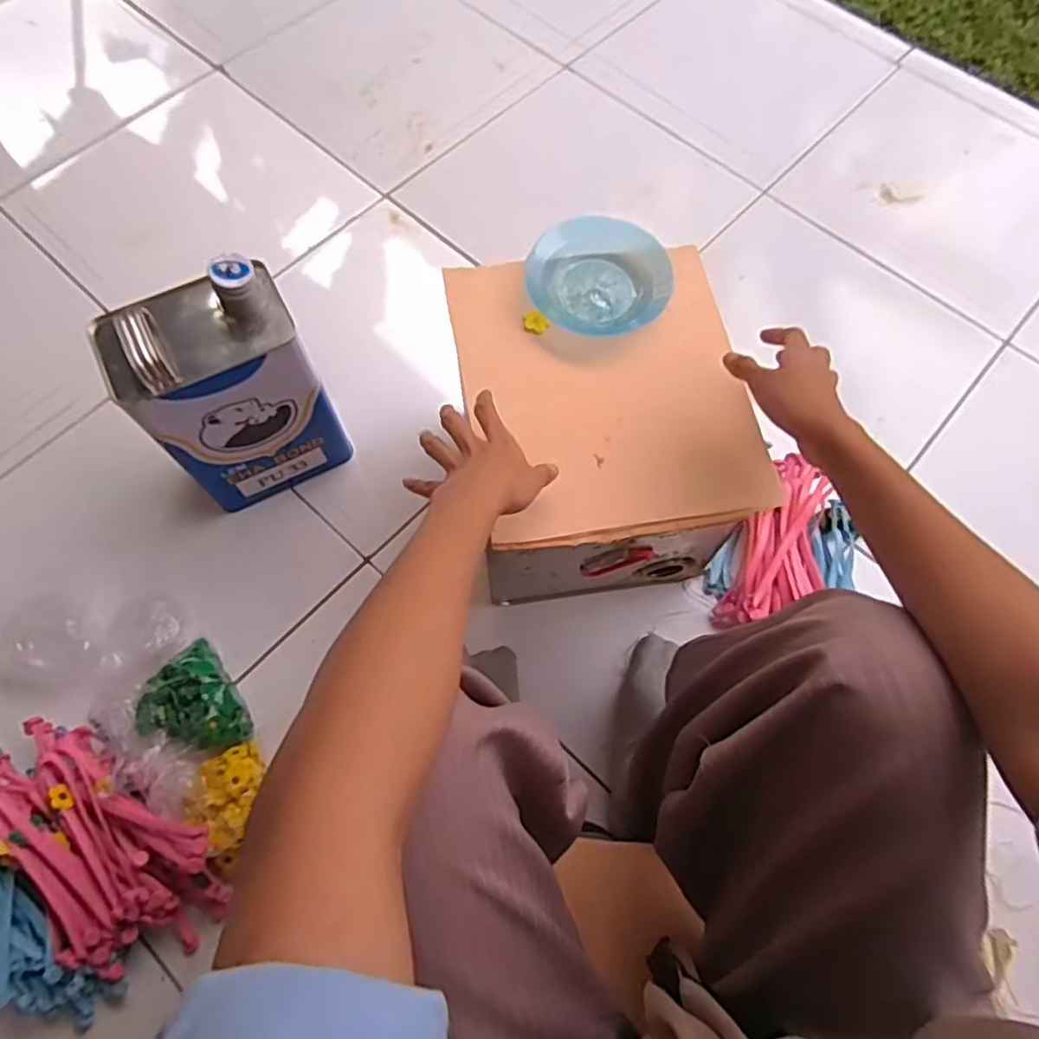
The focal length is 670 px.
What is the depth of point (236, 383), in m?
0.64
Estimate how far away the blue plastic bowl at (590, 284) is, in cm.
60.2
